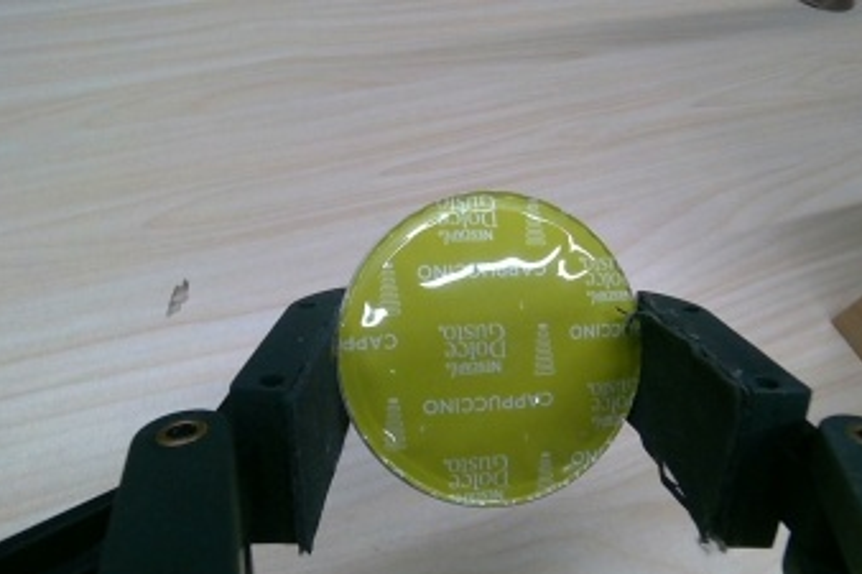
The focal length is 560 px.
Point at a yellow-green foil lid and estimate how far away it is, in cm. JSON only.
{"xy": [488, 350], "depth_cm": 8.2}
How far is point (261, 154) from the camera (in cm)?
25.1
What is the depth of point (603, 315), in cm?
8.5
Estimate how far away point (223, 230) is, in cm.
22.6
